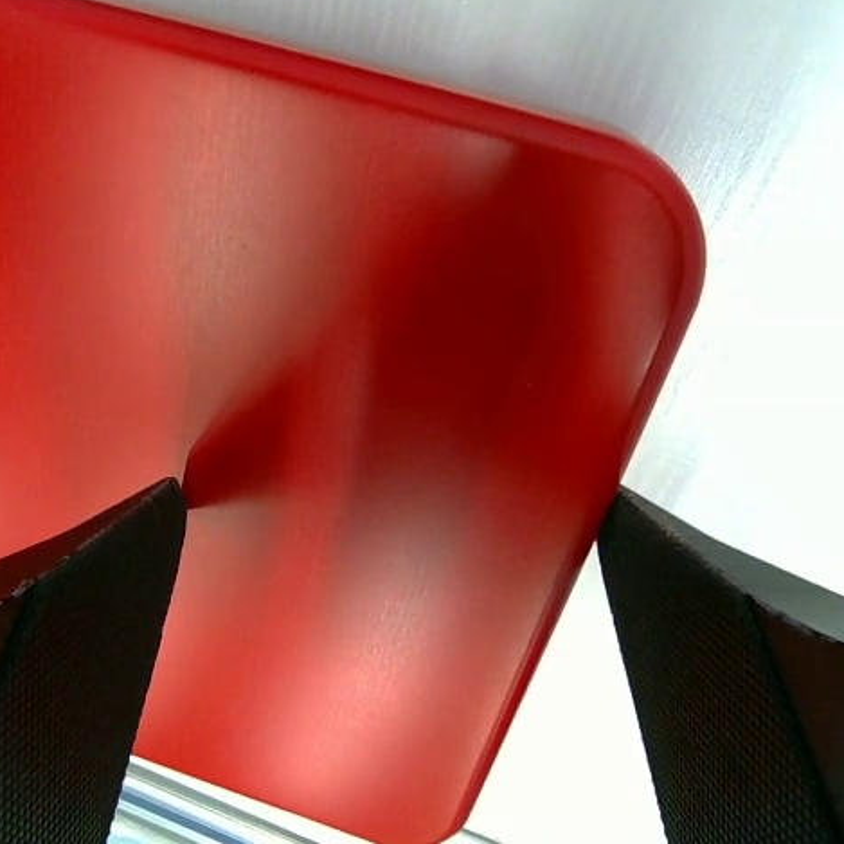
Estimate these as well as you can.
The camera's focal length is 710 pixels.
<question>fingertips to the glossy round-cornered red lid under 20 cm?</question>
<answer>yes</answer>
